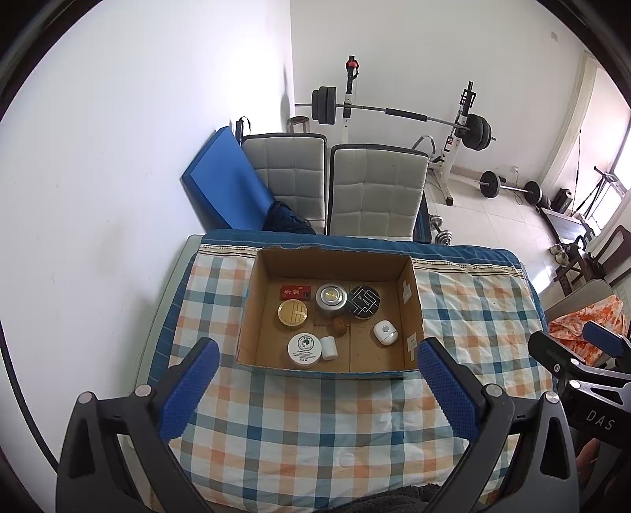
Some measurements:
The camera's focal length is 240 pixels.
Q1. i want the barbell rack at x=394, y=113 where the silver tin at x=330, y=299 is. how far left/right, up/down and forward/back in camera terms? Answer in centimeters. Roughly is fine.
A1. Left: 58 centimeters; down: 127 centimeters; back: 103 centimeters.

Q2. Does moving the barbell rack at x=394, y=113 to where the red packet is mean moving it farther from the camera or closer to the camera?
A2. Closer.

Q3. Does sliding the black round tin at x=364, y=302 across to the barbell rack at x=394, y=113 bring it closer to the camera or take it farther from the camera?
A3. Farther.

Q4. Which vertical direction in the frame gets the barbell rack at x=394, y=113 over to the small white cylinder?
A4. Down.

